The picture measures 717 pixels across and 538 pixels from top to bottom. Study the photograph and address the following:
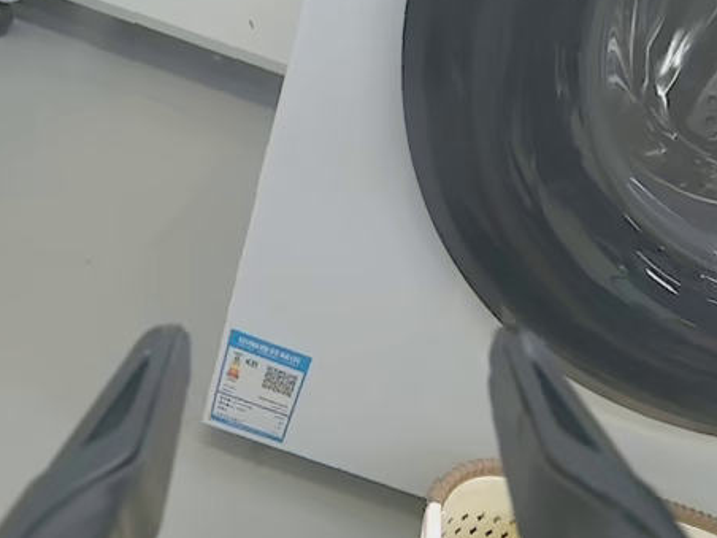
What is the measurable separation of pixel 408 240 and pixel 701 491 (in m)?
0.300

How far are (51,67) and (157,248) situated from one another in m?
0.430

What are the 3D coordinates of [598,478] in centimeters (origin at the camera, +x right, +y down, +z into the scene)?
(2.4, 2.1, 7.9)

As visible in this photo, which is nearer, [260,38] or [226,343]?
[226,343]

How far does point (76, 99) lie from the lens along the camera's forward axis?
105.0 cm

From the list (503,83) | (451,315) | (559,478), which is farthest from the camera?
(451,315)

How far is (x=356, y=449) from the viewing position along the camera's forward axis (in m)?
0.634

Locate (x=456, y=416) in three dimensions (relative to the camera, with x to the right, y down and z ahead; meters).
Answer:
(0.072, 0.110, 0.591)

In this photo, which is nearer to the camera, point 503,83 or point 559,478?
point 559,478

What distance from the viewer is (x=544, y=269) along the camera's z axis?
18.18 inches

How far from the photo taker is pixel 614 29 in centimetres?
43.0

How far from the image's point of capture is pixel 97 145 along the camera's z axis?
38.47 inches

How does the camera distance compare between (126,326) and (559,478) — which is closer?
(559,478)

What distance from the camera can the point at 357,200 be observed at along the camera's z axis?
495 millimetres

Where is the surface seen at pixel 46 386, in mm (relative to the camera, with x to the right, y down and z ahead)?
(-269, 101, 672)

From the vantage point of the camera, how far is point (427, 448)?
2.029ft

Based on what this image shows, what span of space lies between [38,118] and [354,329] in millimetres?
637

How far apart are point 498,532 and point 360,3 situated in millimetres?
373

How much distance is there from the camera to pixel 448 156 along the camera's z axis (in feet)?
1.413

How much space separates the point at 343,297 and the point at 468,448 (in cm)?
16.4

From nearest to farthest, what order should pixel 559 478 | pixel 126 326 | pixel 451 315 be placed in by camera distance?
pixel 559 478
pixel 451 315
pixel 126 326

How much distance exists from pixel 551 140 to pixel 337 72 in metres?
0.127

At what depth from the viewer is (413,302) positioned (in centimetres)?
53.5
